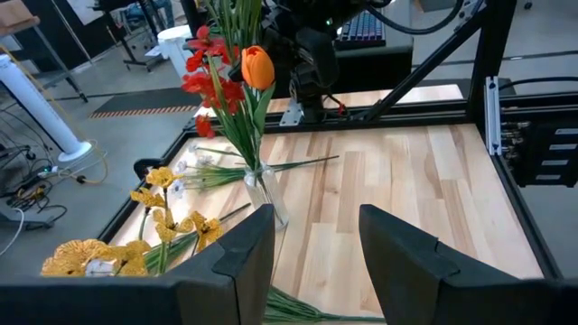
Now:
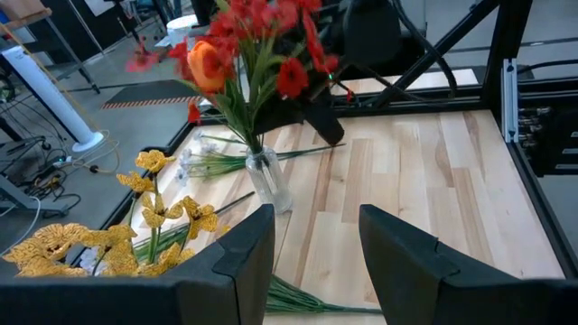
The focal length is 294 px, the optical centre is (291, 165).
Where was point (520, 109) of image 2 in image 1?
[503, 123]
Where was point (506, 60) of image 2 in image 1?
[488, 77]
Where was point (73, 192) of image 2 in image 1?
[59, 203]
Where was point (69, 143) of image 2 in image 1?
[54, 153]
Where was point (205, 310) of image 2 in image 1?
on the gripper
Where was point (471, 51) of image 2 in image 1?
[456, 65]
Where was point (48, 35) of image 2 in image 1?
[35, 43]
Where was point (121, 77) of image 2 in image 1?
[109, 86]
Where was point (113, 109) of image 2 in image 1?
[101, 119]
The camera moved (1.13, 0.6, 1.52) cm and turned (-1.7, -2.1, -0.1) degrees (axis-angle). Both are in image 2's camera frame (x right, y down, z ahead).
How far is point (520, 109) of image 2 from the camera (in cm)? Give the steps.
Match in image 1: (503, 123)
Lens distortion: small
Without the rotation = (503, 123) rotated by (1.7, 2.1, 0.1) degrees = (521, 113)
Disparity in y = 113 - 109 = 4 px, too small to triangulate
Estimated depth ≈ 57.9 cm
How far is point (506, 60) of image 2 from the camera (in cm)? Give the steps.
Match in image 1: (488, 77)
Lens distortion: small
Without the rotation = (488, 77) rotated by (1.7, 2.1, 0.1) degrees = (506, 65)
Disparity in y = 65 - 60 = 5 px, too small to triangulate
Estimated depth ≈ 52.5 cm
